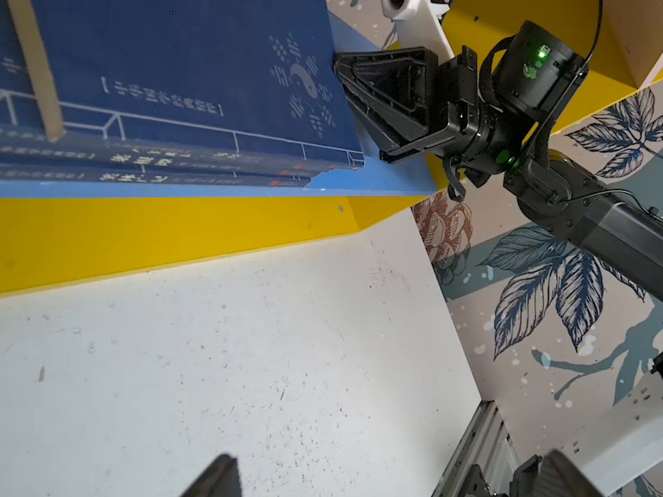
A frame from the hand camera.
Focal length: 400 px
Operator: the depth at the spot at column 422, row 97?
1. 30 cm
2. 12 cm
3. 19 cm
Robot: 1.
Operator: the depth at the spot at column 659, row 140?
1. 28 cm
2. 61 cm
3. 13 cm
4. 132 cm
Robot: 2.
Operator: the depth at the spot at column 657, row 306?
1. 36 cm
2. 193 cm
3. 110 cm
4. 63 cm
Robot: 4.
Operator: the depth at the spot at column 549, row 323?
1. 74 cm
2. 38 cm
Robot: 1.
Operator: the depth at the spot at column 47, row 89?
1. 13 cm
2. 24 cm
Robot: 1.
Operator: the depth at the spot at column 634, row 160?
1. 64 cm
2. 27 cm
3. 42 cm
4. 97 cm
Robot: 1.
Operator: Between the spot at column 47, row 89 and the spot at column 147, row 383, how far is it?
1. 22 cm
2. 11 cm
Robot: 1.
